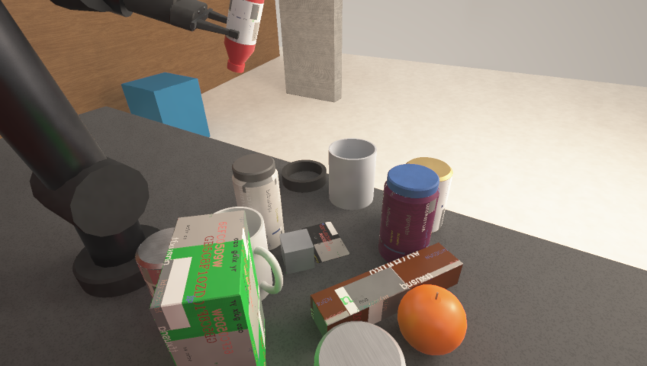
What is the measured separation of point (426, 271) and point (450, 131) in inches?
98.16

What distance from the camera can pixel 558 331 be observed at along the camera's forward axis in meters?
0.407

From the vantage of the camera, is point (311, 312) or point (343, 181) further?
point (343, 181)

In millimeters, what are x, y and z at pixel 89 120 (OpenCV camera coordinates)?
(-712, -192, 1023)

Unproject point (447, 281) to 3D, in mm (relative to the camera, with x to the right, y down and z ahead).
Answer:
(167, 133, 453)

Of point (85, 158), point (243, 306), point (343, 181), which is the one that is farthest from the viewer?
point (343, 181)

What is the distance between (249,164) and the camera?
473 mm

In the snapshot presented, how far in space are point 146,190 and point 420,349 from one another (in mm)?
390

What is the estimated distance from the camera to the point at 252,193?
46.4 cm

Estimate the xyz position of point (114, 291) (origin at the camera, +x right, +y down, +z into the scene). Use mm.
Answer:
(-282, 147, 454)

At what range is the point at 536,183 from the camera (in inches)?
80.50

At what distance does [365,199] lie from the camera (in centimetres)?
61.5

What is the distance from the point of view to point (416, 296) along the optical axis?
375mm

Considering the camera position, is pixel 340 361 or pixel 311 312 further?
pixel 311 312

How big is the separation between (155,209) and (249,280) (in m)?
0.406

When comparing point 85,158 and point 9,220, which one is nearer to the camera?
point 85,158

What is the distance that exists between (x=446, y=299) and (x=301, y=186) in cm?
36.3

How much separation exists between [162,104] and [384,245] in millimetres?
2231

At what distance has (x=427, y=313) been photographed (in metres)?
0.357

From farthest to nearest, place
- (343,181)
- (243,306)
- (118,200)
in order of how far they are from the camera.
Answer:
(343,181)
(118,200)
(243,306)

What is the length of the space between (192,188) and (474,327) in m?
0.557

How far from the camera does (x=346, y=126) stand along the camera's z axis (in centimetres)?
282.4

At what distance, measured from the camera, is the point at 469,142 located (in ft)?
8.286
